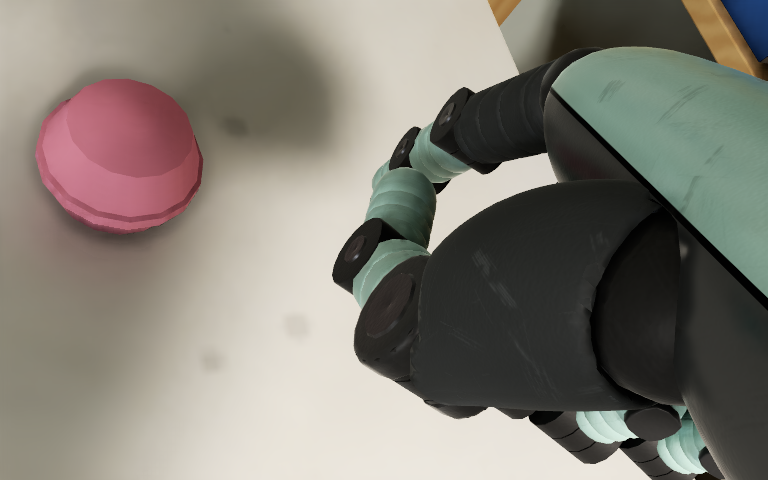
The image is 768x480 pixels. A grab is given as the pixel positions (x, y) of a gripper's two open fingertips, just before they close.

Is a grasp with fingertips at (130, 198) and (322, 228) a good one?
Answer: No

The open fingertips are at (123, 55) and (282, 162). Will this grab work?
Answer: No

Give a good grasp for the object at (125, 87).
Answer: [[6, 133], [222, 197]]

